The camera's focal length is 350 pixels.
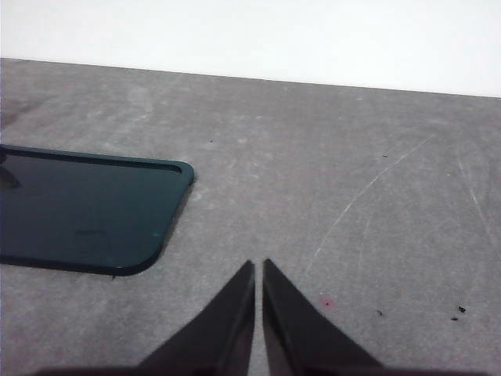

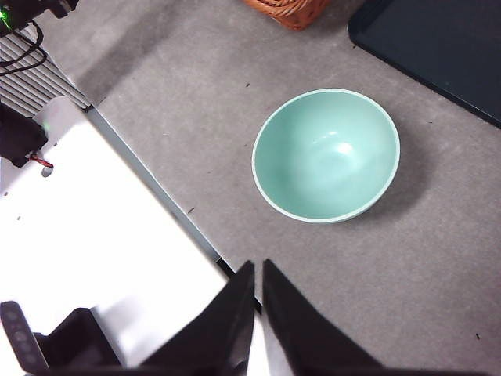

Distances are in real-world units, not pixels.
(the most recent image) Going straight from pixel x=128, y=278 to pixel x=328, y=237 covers 0.21 metres.
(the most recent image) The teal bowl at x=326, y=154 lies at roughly 0.34 metres from the camera.
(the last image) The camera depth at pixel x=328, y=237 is 0.32 metres.
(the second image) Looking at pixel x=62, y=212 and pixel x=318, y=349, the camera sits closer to pixel x=318, y=349.
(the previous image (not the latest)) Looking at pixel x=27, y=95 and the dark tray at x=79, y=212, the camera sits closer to the dark tray at x=79, y=212.
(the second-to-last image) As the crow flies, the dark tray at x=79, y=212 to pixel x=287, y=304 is 0.28 metres.
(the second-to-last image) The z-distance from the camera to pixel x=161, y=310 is 0.24 metres.
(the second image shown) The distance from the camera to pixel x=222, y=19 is 0.46 metres.
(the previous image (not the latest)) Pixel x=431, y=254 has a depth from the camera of 0.30 metres.
